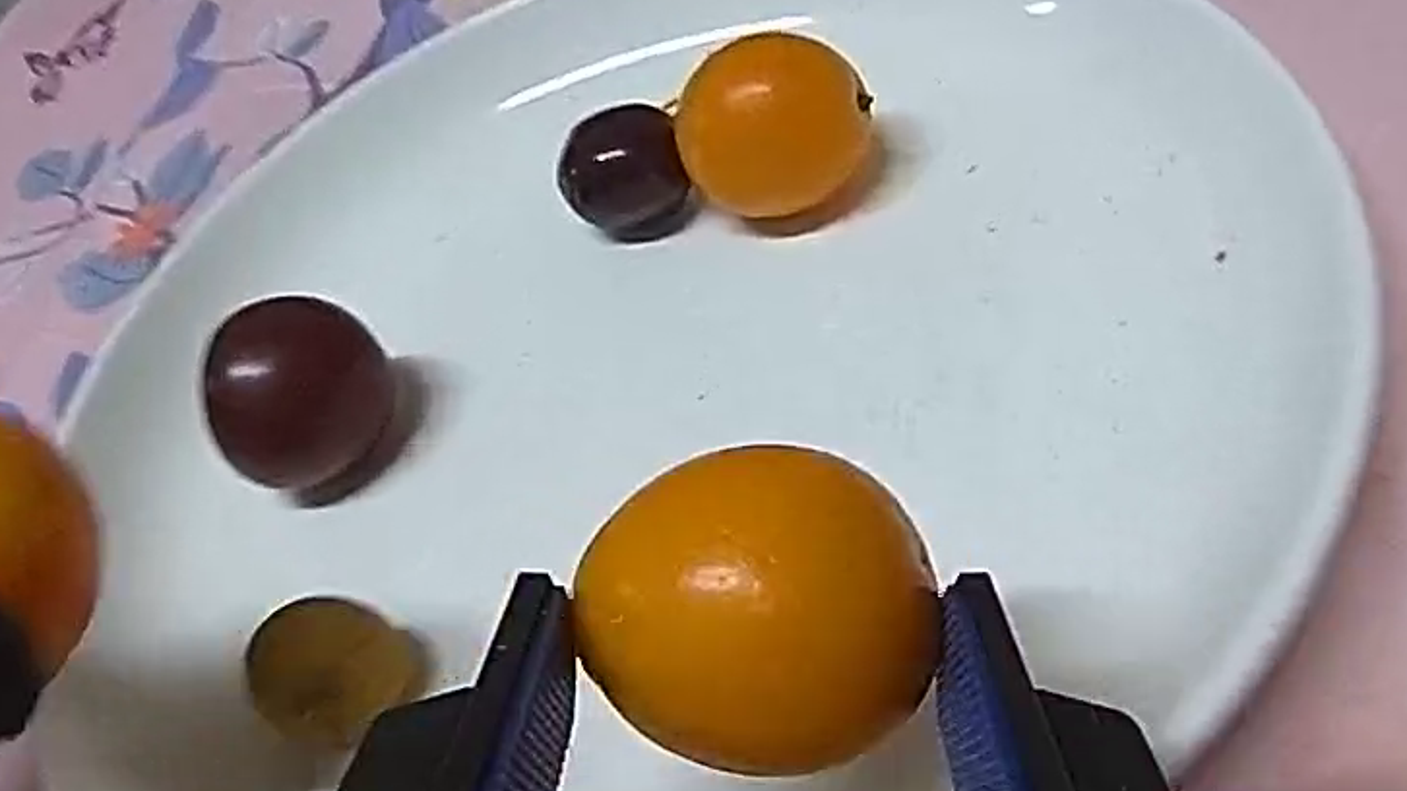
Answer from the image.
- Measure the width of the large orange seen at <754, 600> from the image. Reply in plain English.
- It measures about 1.4 in.
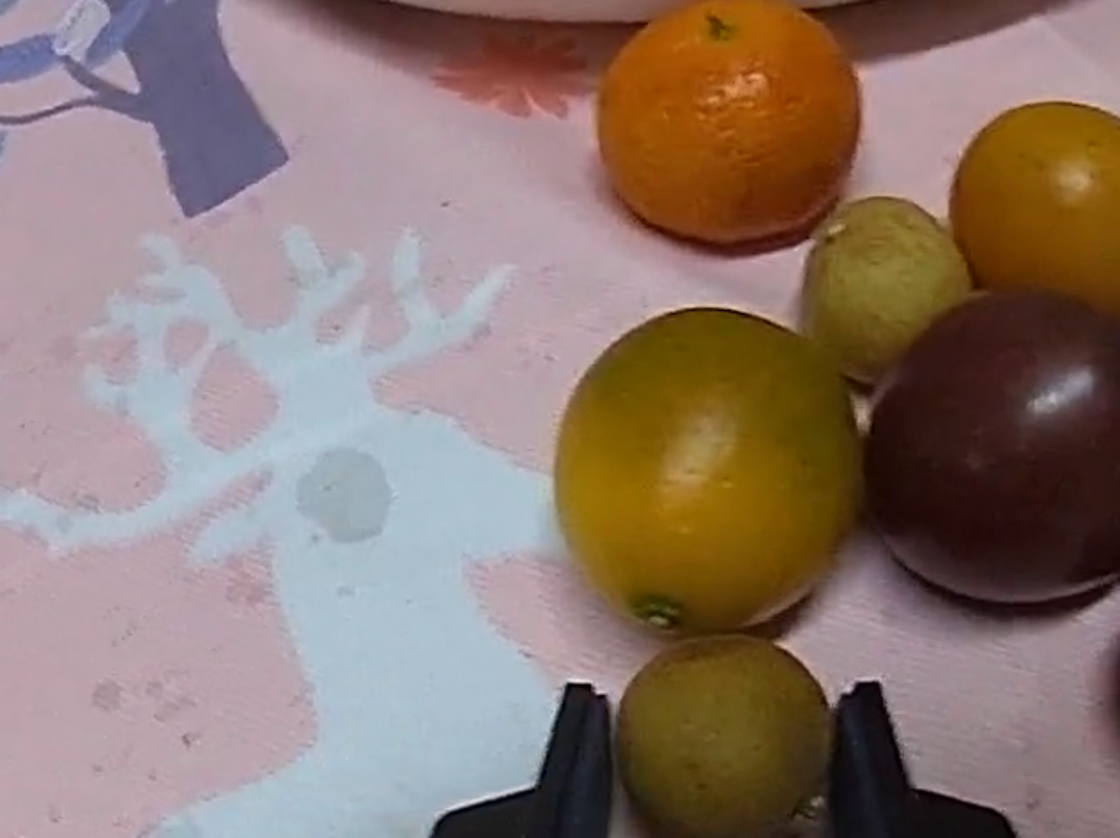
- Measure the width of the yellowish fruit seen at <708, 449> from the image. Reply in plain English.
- It measures about 1.4 in.
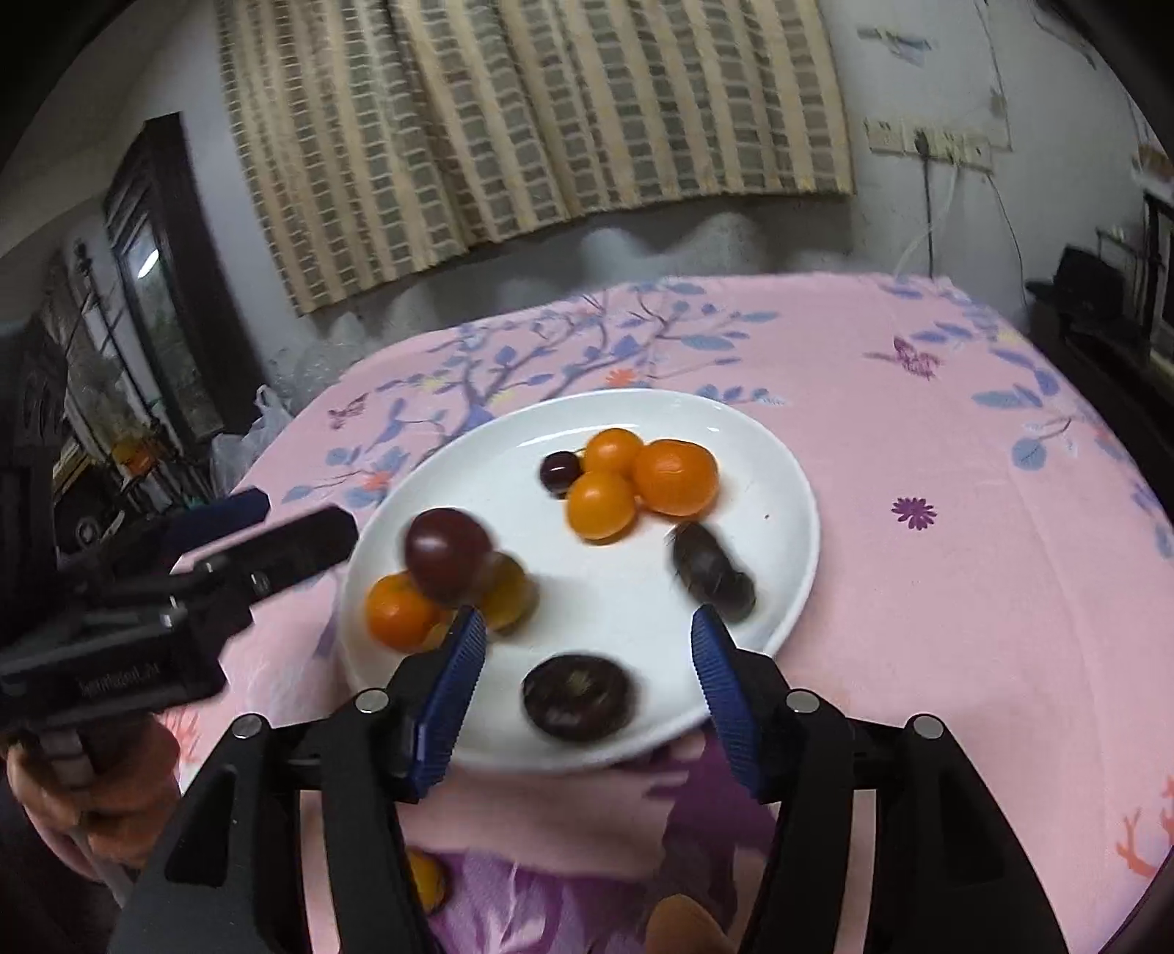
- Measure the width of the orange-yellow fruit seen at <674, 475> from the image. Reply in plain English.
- It measures about 1.7 in.
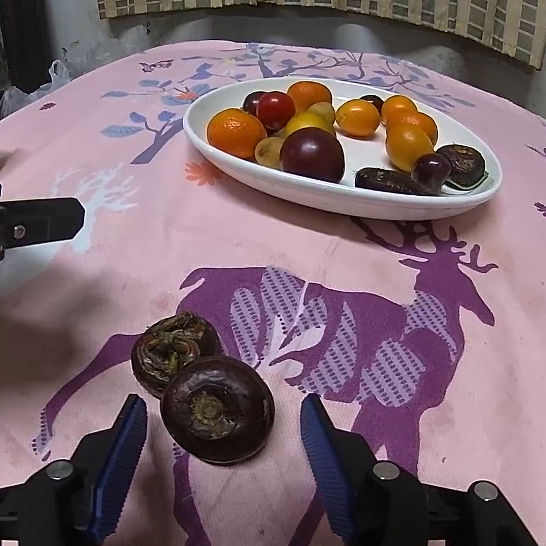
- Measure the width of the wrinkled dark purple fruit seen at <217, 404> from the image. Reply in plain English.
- It measures about 1.5 in.
